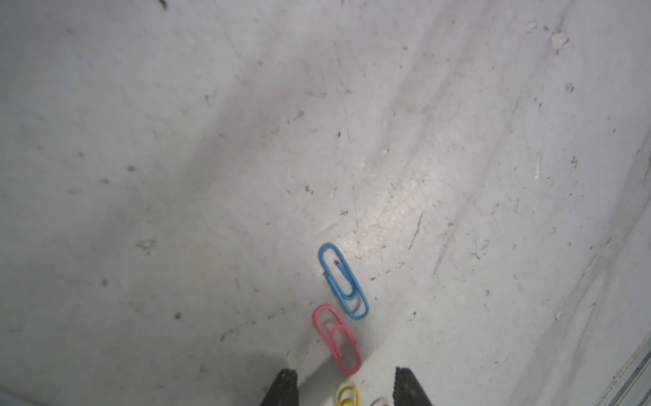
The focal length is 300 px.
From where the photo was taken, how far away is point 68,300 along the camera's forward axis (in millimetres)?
74

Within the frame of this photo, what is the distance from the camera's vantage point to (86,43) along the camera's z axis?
2.71 inches

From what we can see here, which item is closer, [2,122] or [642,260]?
[2,122]

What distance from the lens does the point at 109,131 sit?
72mm

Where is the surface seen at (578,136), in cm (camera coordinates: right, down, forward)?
(10.9, -2.7, 12.4)

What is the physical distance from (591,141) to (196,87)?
158mm

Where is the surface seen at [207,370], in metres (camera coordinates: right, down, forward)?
(-0.034, 0.046, 0.087)

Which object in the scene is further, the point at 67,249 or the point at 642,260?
the point at 642,260

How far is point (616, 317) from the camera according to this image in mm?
158

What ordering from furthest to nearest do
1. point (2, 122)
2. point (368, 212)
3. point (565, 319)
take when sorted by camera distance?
point (565, 319), point (368, 212), point (2, 122)

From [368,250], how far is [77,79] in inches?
3.38

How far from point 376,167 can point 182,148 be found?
5.6cm

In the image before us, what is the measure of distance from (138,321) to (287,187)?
0.168 ft

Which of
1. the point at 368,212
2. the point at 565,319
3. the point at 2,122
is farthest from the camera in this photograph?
the point at 565,319

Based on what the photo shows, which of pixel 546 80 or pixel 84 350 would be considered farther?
pixel 546 80

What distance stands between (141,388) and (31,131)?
6.5cm

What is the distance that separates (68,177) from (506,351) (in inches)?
6.65

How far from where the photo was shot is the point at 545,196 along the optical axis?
0.404ft

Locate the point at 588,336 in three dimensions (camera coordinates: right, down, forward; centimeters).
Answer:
(14.2, 6.7, 15.1)

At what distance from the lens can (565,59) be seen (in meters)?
0.114

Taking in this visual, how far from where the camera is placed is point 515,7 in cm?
10.3

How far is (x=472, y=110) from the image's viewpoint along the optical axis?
4.09 inches

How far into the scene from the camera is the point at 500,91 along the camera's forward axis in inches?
4.20
